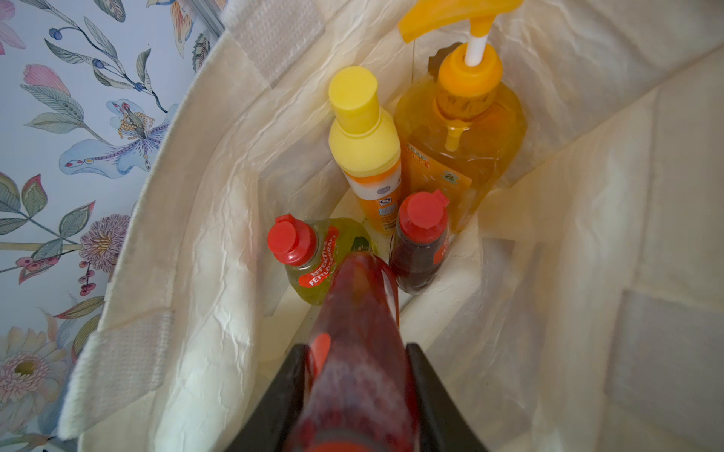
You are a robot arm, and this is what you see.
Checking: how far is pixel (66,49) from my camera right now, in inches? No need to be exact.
Around 13 inches.
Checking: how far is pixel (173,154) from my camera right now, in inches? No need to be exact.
Around 5 inches.
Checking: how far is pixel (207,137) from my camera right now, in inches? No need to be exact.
Around 5 inches.
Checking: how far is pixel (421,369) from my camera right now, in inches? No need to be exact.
Around 3 inches.
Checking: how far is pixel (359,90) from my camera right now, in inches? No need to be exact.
Around 6 inches.
